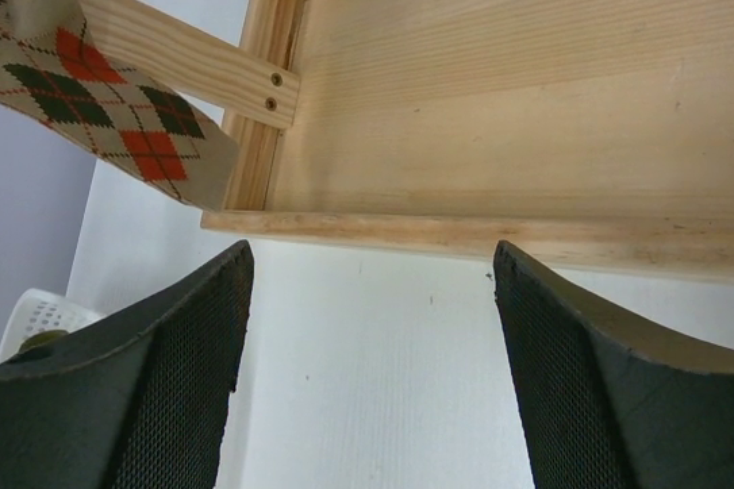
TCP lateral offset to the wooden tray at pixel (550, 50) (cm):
9.9 right
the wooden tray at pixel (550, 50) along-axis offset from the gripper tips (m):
0.166
